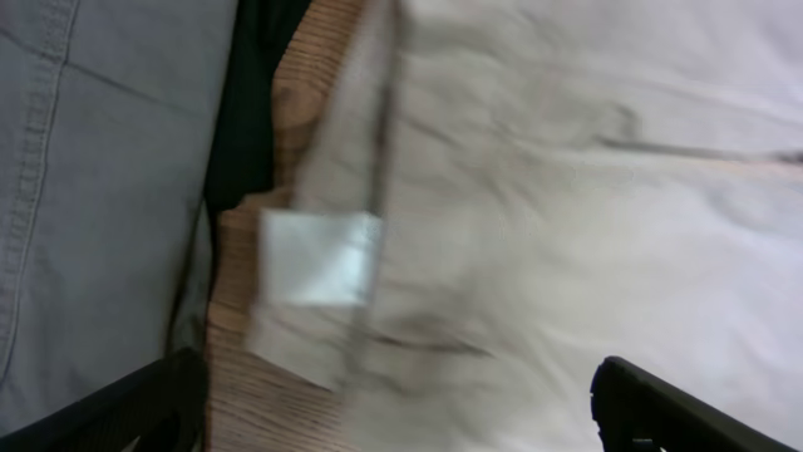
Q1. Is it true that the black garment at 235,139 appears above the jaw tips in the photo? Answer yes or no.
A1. Yes.

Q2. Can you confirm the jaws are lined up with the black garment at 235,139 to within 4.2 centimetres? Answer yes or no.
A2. No

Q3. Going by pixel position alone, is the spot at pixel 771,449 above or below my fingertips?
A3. In the photo, the spot at pixel 771,449 is below the fingertips.

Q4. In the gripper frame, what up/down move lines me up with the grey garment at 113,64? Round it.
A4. Move the gripper 6 centimetres up.

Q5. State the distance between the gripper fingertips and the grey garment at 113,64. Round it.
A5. 18 centimetres from the fingertips.

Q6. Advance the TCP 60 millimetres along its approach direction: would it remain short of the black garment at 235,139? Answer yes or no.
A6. Yes

